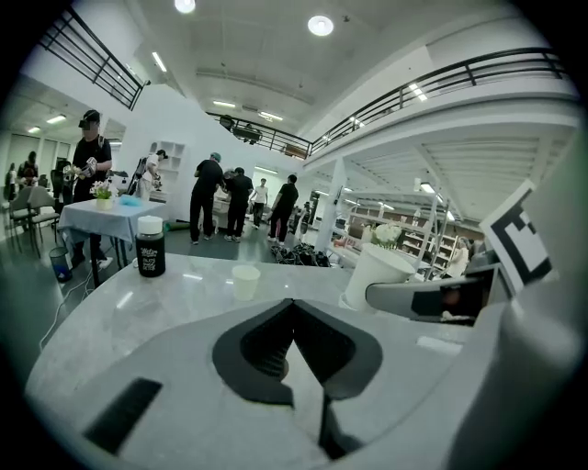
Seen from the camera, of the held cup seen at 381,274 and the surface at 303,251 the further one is the surface at 303,251.
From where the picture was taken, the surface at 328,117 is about 4.38 meters away.
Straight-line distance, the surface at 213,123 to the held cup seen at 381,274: 4.16 meters.
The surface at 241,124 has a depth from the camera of 4.26 meters.
